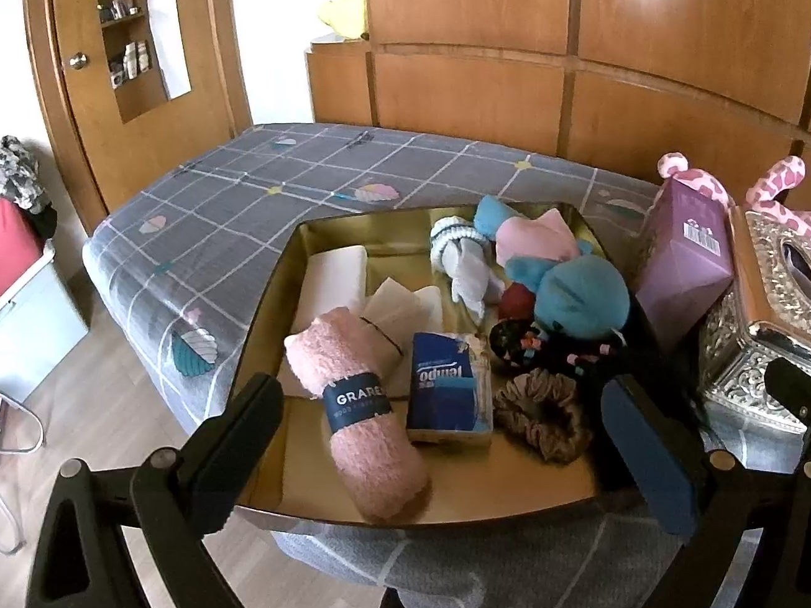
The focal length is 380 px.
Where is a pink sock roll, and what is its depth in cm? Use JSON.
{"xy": [381, 468], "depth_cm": 17.9}
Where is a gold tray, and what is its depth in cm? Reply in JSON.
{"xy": [501, 479], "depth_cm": 21.2}
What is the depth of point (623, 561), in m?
0.15
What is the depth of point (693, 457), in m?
0.06
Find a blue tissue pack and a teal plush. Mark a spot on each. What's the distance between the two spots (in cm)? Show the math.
Blue tissue pack: at (450, 406), depth ≈ 22.4 cm
Teal plush: at (581, 297), depth ≈ 23.2 cm
Offset in the image plane ≈ 10.7 cm
Depth offset = 23.2 − 22.4 = 0.8 cm
Total distance = √(offset in the image plane² + depth offset²) = √(10.7² + 0.8²) = 10.7 cm
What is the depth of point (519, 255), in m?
0.28
